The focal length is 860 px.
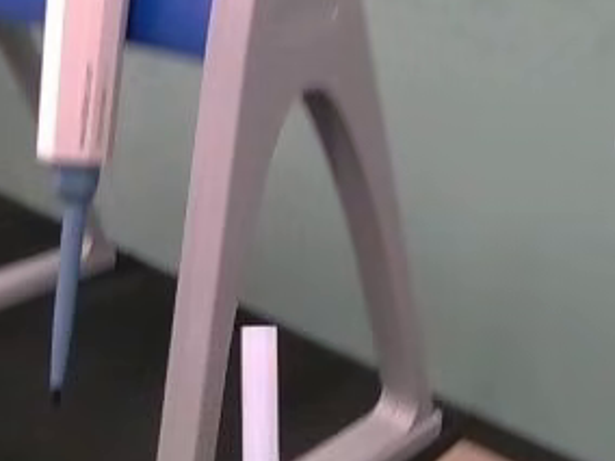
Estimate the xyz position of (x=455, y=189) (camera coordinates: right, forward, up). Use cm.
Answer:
(12.4, 74.8, 3.6)

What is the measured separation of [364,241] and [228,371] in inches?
6.27

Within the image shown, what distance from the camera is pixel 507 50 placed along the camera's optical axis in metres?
0.671

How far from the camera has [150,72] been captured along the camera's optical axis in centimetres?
96.3

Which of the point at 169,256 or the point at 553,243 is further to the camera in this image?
the point at 169,256

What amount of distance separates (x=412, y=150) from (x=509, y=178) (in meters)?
0.093

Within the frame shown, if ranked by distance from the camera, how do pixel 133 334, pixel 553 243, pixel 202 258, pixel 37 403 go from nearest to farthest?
1. pixel 202 258
2. pixel 37 403
3. pixel 133 334
4. pixel 553 243

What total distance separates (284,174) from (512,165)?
250 mm

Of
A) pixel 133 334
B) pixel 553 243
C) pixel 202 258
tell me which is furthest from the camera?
pixel 553 243

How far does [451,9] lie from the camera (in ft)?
2.265

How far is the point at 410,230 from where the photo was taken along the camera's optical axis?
796 mm

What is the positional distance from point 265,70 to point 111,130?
7.8cm

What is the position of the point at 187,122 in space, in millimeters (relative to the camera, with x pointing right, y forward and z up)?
(-136, 950, 122)

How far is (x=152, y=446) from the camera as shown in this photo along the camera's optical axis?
0.419 metres

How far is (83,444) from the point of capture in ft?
1.383

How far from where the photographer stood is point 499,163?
2.332 ft

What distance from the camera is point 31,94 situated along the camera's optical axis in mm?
535

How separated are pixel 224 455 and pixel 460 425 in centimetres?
11.7

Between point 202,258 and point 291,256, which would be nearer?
point 202,258

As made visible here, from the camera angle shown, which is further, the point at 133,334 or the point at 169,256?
the point at 169,256

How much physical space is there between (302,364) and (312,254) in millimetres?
402

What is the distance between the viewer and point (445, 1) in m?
0.691

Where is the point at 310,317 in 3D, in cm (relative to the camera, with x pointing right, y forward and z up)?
(0.1, 92.2, -9.2)
